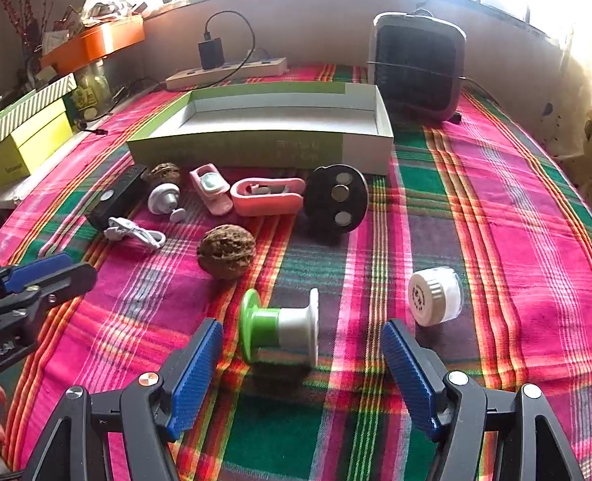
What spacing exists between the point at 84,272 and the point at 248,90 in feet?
0.925

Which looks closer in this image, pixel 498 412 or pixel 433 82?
pixel 498 412

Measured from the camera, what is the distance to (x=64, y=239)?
0.190m

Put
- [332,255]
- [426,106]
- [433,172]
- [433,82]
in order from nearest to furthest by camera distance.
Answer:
[332,255]
[433,172]
[433,82]
[426,106]

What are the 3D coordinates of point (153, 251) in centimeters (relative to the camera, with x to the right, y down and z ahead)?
(-9.7, 0.6, 17.2)

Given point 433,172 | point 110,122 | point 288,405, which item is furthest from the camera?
point 110,122

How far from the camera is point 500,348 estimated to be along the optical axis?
0.108 meters

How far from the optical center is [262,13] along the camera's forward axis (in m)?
0.458

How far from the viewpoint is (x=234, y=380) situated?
0.368 ft

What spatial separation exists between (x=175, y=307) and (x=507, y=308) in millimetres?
191

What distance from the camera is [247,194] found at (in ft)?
0.620

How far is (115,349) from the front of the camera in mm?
122

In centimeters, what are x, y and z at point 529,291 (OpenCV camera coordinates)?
(14.8, 3.1, 12.8)

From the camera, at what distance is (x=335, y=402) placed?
4.07 inches

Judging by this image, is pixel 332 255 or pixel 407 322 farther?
pixel 332 255

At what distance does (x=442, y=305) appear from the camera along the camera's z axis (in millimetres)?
108

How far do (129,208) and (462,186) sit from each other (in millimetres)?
282

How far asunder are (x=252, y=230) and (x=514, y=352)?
17.5 centimetres

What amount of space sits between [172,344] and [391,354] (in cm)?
10.5

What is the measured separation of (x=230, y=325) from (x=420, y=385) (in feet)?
0.311

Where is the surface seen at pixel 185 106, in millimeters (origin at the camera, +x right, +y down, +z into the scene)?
(-143, -175, 312)

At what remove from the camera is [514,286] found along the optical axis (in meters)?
0.134

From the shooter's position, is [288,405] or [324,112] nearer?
[288,405]
